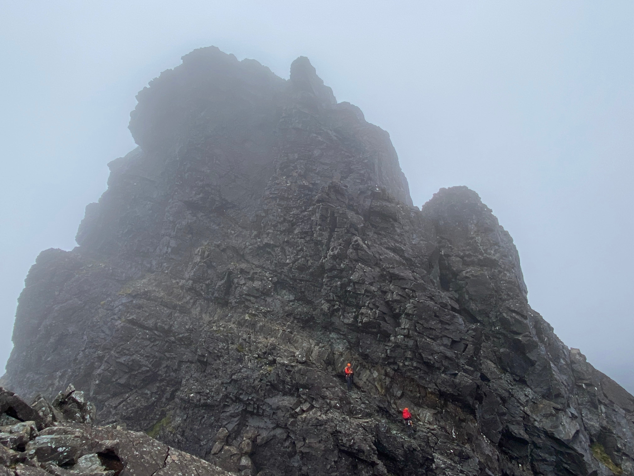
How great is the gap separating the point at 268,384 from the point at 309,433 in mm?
6767

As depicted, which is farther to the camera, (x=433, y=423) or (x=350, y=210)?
(x=350, y=210)

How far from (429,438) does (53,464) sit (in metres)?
28.4

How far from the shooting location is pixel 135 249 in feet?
184

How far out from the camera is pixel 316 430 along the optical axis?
29.4 metres

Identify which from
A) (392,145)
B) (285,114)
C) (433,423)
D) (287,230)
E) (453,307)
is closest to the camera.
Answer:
(433,423)

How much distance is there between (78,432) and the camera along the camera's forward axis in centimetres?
1366

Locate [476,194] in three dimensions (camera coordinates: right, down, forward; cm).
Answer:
(2685, -734, 5041)

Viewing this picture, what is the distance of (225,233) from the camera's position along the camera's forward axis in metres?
50.0

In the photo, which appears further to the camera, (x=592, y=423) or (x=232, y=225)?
(x=232, y=225)

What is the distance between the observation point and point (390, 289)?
37.0 meters

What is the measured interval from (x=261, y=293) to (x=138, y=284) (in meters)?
22.7

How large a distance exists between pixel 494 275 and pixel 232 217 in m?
41.0

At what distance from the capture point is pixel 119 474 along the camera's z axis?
12.4 m

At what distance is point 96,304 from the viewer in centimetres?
4834

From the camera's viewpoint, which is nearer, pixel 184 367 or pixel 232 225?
pixel 184 367

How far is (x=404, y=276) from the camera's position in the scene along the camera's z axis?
37.9m

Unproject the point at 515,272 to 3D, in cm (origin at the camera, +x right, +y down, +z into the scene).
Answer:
(2696, 465, 4062)

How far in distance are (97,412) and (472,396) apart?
42.9 metres

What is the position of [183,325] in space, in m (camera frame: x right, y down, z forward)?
(-18.31, 11.99, 40.84)

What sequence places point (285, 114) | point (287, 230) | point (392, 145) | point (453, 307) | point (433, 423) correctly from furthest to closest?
point (392, 145) > point (285, 114) > point (287, 230) > point (453, 307) > point (433, 423)

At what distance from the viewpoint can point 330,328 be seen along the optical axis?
37.6 m

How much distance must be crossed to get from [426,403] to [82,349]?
46.2 metres
